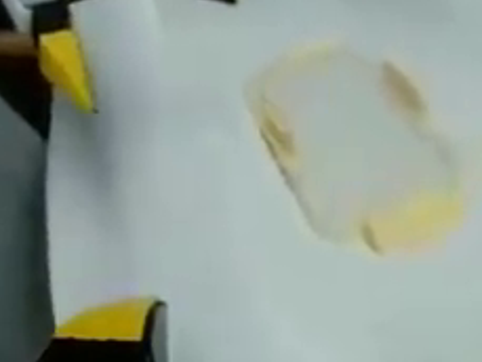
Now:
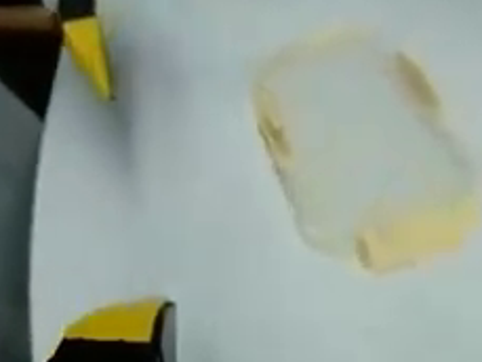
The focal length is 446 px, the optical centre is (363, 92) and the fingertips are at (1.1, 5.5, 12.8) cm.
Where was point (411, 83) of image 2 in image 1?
[397, 89]
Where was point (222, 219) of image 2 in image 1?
[234, 216]
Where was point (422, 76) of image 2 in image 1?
[408, 84]
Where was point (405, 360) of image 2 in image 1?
[416, 332]
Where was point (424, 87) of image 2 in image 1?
[410, 93]
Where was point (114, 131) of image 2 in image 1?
[116, 142]
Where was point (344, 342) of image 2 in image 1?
[360, 319]
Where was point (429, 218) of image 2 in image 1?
[425, 210]
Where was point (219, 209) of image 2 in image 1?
[230, 207]
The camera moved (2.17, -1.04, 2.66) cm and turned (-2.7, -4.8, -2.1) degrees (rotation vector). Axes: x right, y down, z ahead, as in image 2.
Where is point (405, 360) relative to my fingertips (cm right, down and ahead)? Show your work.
In image 1: (416, 332)
Lens distortion: too large to triangulate
Estimated depth ≈ 17.4 cm
Right of the camera ≈ 1.9 cm
Down from the camera ≈ 12.1 cm
From the fingertips = (right, down, depth) - fingertips = (1.9, 12.1, 17.4) - (1.1, 5.5, 12.8) = (0.8, 6.6, 4.6) cm
Would the fingertips close on that exact spot? no
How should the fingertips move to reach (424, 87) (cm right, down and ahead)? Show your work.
In image 1: (410, 93)
Lens distortion: small
Without the rotation = (410, 93) rotated by (2.7, 4.8, 2.1) degrees = (449, 74)
Disparity in x = 449 - 424 = 25 px
Pixels from centre = 449 - 363 = 86 px
Depth = (focal length · move right - pixels from centre · move ahead) / disparity = (446 · 2.17 - 86 · 2.66) / 25 = (967.82 - 228.76) / 25 = 739.06 / 25 = 29.6 cm
Right of the camera = (x - centre x) · depth / focal length = (424 - 363) · 29.6 / 446 = 4.0 cm
Down from the camera = (y - centre y) · depth / focal length = (87 - 92) · 29.6 / 446 = -0.3 cm
From the fingertips = (right, down, depth) - fingertips = (4.0, -0.3, 29.6) - (1.1, 5.5, 12.8) = (2.9, -5.8, 16.8) cm
Would the fingertips close on that exact spot? no
